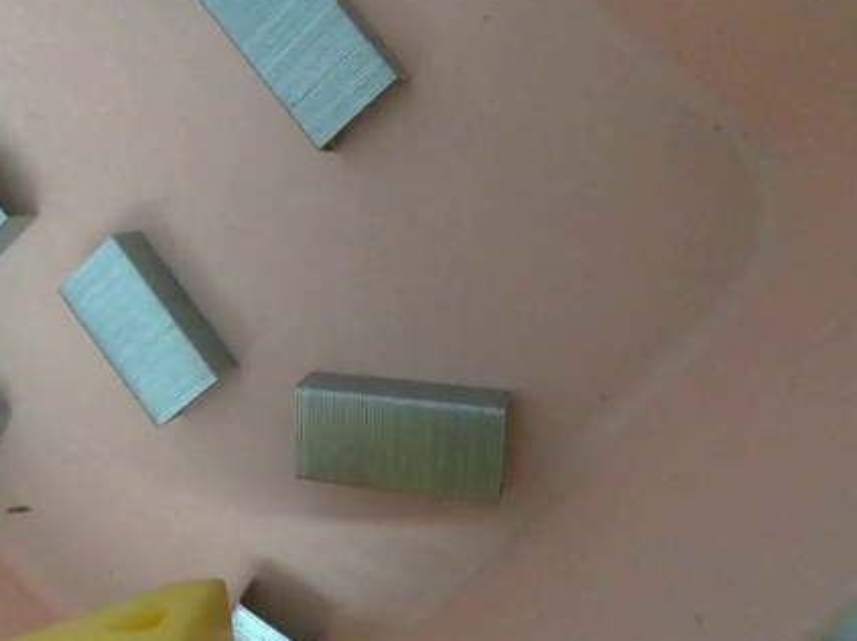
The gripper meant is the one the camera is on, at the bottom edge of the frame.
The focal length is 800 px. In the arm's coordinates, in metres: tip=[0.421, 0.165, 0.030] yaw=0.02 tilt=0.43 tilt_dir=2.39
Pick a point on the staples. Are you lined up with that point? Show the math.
Staples: at (399, 437)
Where the gripper would land: (404, 574)
Offset right in the image ≈ 0.001 m
Offset up in the image ≈ 0.021 m
Image right, in the arm's axes = (cos(yaw), sin(yaw)) = (cos(0.02), sin(0.02)) = (1.000, 0.020)
Image up, in the arm's axes = (-sin(yaw), cos(yaw)) = (-0.020, 1.000)
Move = offset right * image right + offset up * image up = 0.001 * (1.000, 0.020) + 0.021 * (-0.020, 1.000) = (0.001, 0.021) m
Target = tip + move = (0.421, 0.165) + (0.001, 0.021) = (0.422, 0.186) m
Distance to move = sqrt(0.001^2 + 0.021^2) = 0.021 m
Lined up (within 0.02 m)? 0.021 >= 0.02, so no
